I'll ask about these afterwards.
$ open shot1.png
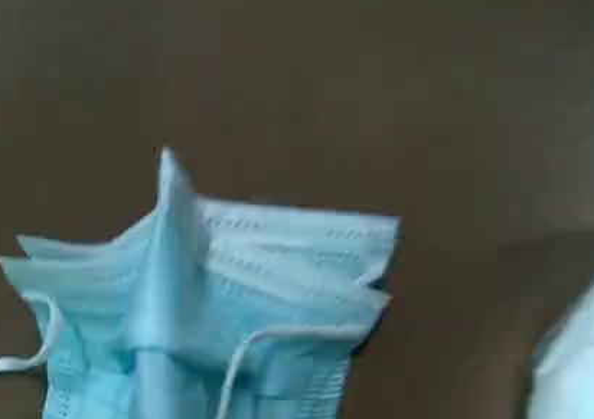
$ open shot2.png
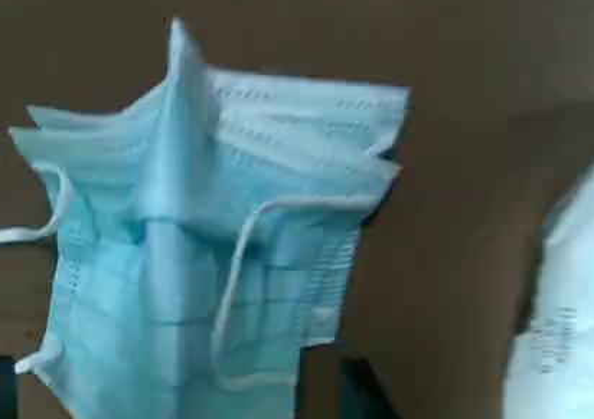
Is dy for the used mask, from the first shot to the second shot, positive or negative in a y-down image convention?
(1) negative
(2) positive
(1)
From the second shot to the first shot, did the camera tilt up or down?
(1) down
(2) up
(2)
